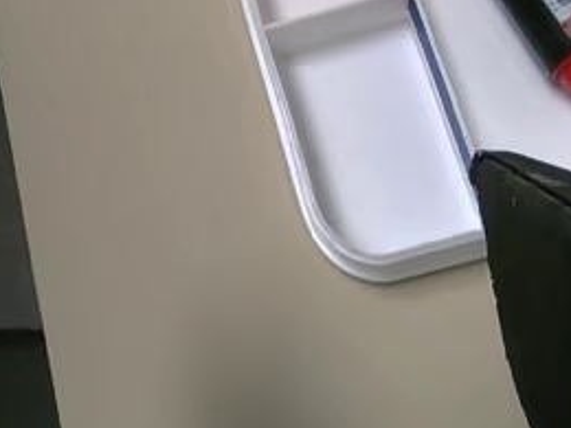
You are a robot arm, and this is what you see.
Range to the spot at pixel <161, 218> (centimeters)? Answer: 21.2 cm
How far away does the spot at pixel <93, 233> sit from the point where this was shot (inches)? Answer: 8.4 in
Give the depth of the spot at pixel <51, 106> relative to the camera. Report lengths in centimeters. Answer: 22.1 cm
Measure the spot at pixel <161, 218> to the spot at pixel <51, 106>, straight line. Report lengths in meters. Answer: 0.043 m
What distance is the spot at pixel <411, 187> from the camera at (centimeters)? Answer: 20.6 cm
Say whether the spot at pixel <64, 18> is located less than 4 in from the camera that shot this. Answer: No
